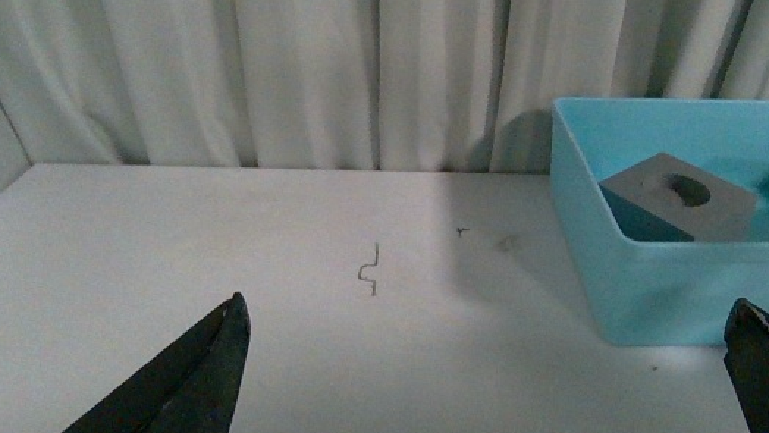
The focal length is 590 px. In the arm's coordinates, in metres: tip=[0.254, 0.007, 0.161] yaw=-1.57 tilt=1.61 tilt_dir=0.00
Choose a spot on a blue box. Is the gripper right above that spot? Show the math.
Blue box: pixel (658, 291)
Going straight down, the gripper lands: below the picture
Offset right in the picture: about 0.160 m
Offset up in the picture: about 0.236 m
Picture right, in the arm's axes = (cos(yaw), sin(yaw)) = (cos(-1.57), sin(-1.57)) = (0.001, -1.000)
Picture up, in the arm's axes = (-sin(yaw), cos(yaw)) = (1.000, 0.001)
Move = offset right * picture right + offset up * picture up = 0.160 * (0.001, -1.000) + 0.236 * (1.000, 0.001) = (0.236, -0.160) m
Target = tip + move = (0.254, 0.007) + (0.236, -0.160) = (0.490, -0.153) m
Distance to move = sqrt(0.236^2 + (-0.160)^2) = 0.285 m
Lined up (within 0.02 m)? 0.285 >= 0.02, so no
